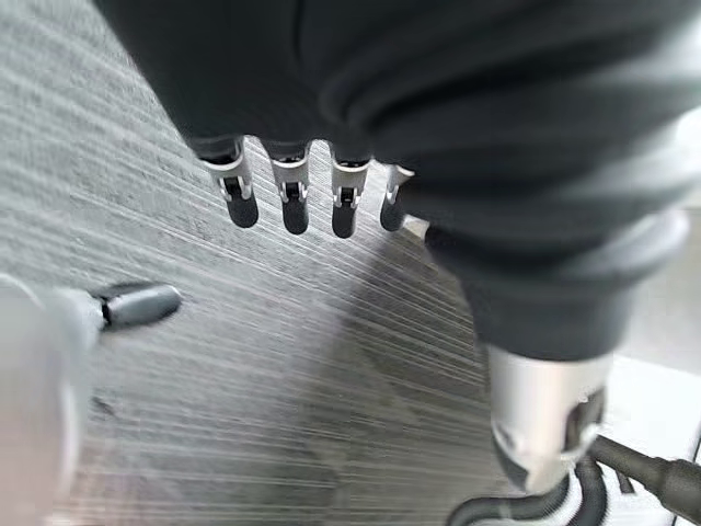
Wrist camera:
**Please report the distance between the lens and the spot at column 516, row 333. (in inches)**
4.9 inches

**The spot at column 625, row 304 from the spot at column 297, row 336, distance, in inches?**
25.5 inches

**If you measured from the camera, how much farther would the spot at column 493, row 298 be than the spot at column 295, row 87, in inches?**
0.9 inches

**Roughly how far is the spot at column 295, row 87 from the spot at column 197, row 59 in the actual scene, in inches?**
0.8 inches

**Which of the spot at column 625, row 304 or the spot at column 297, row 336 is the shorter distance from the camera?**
the spot at column 625, row 304

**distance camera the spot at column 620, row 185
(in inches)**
2.3 inches

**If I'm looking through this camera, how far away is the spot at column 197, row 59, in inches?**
2.8 inches

